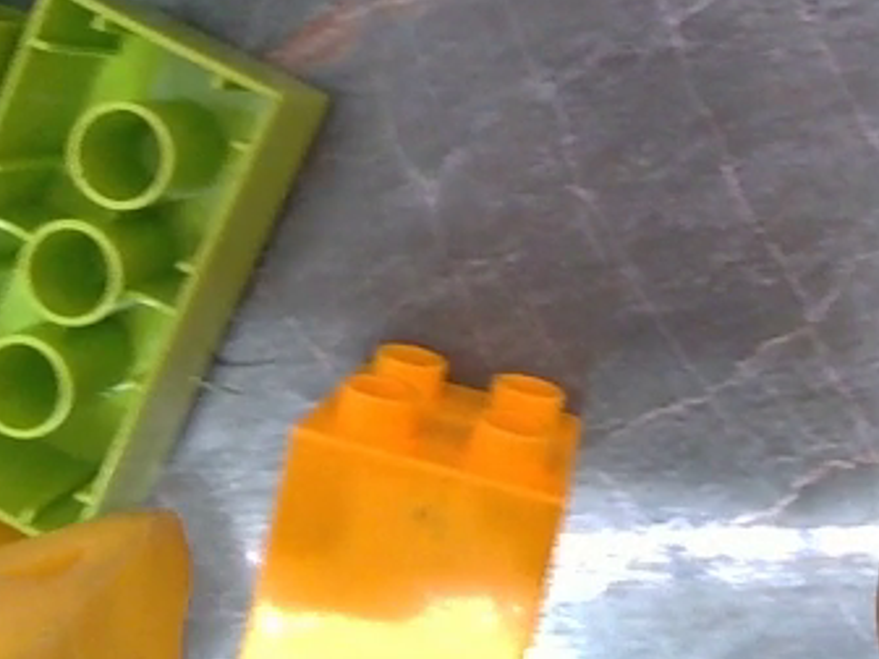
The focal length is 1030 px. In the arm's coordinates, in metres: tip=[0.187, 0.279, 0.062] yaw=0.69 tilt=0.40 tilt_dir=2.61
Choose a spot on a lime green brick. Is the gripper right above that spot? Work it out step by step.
Lime green brick: at (82, 252)
Where the gripper would land: (562, 484)
Offset right in the picture ≈ -0.063 m
Offset up in the picture ≈ 0.023 m
Picture right, in the arm's axes = (cos(yaw), sin(yaw)) = (cos(0.69), sin(0.69)) = (0.771, 0.637)
Picture up, in the arm's axes = (-sin(yaw), cos(yaw)) = (-0.637, 0.771)
Move = offset right × picture right + offset up × picture up = -0.063 × (0.771, 0.637) + 0.023 × (-0.637, 0.771) = (-0.063, -0.022) m
Goal = tip + move = (0.187, 0.279) + (-0.063, -0.022) = (0.124, 0.257) m
Distance to move = √((-0.063)² + (-0.022)²) = 0.067 m
Lined up (within 0.02 m)? 0.067 ≥ 0.02, so no
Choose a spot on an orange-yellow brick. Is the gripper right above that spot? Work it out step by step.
Orange-yellow brick: at (398, 594)
Where the gripper would land: (562, 484)
Offset right in the picture ≈ -0.017 m
Offset up in the picture ≈ -0.012 m
Picture right, in the arm's axes = (cos(yaw), sin(yaw)) = (cos(0.69), sin(0.69)) = (0.771, 0.637)
Picture up, in the arm's axes = (-sin(yaw), cos(yaw)) = (-0.637, 0.771)
Move = offset right × picture right + offset up × picture up = -0.017 × (0.771, 0.637) + (-0.012) × (-0.637, 0.771) = (-0.005, -0.020) m
Goal = tip + move = (0.187, 0.279) + (-0.005, -0.020) = (0.182, 0.259) m
Distance to move = √((-0.005)² + (-0.020)²) = 0.021 m
Lined up (within 0.02 m)? 0.021 ≥ 0.02, so no
